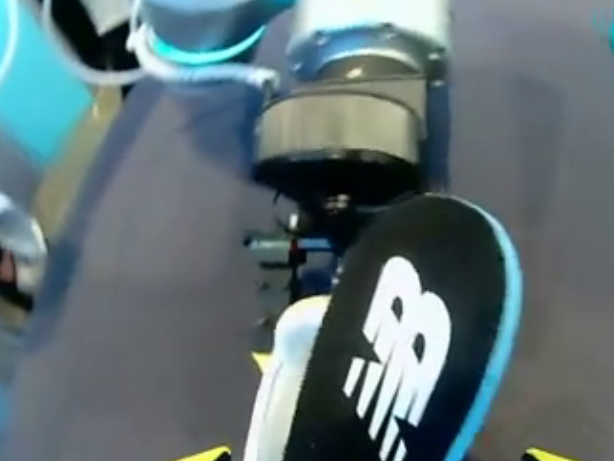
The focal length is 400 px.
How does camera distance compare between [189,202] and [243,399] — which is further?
[189,202]

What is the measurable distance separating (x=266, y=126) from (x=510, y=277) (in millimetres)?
108

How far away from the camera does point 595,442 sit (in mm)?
173

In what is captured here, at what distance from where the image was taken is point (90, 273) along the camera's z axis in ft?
1.229

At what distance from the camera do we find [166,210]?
37.8 centimetres

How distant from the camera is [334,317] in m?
0.125

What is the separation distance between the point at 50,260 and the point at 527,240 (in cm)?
49.3

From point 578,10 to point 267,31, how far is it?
1.389 feet

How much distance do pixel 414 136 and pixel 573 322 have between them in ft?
0.579

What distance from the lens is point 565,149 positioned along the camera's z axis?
28.9 centimetres

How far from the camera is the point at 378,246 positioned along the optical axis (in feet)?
0.376

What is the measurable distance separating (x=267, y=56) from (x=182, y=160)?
0.566 feet

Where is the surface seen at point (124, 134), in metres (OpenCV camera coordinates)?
(-0.241, -0.134, 0.483)

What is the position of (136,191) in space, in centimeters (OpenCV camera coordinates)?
(-18.6, -4.9, 41.1)

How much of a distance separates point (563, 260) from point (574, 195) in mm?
62

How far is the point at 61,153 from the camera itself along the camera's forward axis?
7.258 ft

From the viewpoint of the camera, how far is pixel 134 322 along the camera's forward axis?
1.063ft

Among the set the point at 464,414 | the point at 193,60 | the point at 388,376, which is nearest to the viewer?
the point at 464,414

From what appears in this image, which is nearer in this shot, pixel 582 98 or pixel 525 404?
pixel 525 404

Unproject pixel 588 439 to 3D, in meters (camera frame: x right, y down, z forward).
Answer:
(0.170, 0.123, 0.176)

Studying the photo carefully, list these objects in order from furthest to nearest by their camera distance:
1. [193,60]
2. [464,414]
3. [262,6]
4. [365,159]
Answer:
[193,60], [262,6], [365,159], [464,414]

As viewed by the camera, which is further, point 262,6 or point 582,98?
point 582,98

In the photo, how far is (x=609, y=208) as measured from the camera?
251mm
